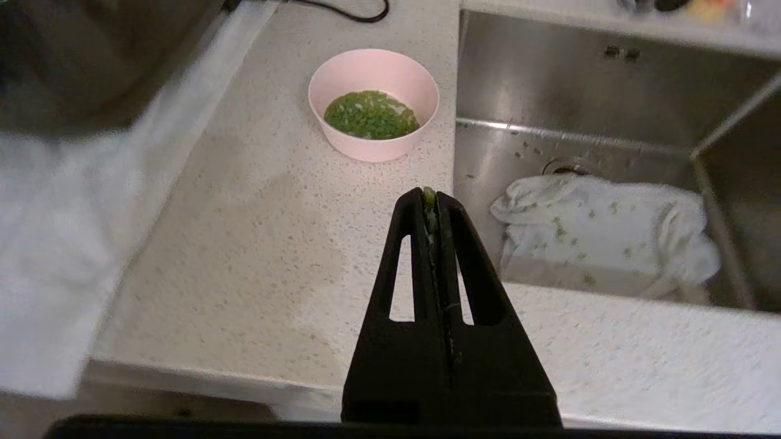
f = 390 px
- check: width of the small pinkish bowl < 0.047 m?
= nope
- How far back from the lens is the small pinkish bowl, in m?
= 0.335
